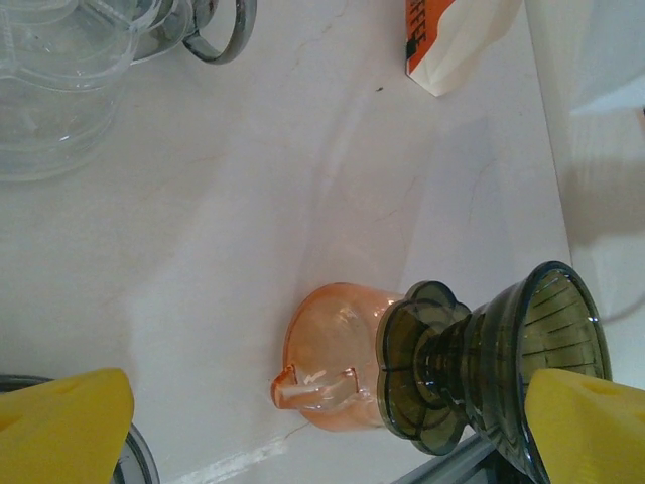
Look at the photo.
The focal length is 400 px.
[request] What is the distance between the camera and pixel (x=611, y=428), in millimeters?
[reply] 67 millimeters.
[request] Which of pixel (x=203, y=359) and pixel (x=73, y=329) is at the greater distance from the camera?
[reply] Pixel (x=203, y=359).
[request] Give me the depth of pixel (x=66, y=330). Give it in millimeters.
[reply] 194 millimeters.
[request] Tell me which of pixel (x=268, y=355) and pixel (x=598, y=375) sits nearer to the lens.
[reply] Pixel (x=598, y=375).
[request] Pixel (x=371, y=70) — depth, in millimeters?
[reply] 389 millimeters.
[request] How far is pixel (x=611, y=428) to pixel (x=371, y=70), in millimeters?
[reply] 380 millimeters.
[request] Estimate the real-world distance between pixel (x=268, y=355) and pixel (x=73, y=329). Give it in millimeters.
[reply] 117 millimeters.
